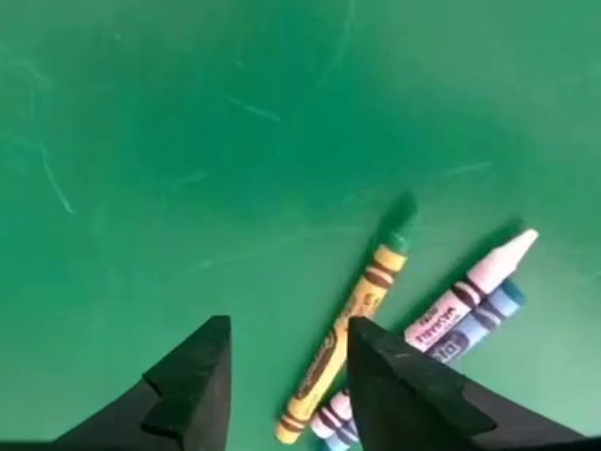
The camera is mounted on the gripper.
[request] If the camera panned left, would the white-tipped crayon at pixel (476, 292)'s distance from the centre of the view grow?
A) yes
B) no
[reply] A
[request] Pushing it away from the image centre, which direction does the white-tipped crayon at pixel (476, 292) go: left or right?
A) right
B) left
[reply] A
